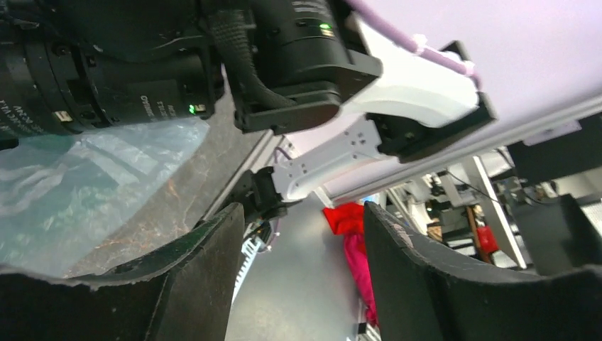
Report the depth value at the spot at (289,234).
Looks like 712 millimetres.
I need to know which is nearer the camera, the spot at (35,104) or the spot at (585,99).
The nearer one is the spot at (35,104).
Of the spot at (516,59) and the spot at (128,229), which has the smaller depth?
the spot at (128,229)
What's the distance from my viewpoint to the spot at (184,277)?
Looks like 72 millimetres.
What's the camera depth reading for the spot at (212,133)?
It's about 633 millimetres away.
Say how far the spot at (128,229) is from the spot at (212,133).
roughly 266 millimetres
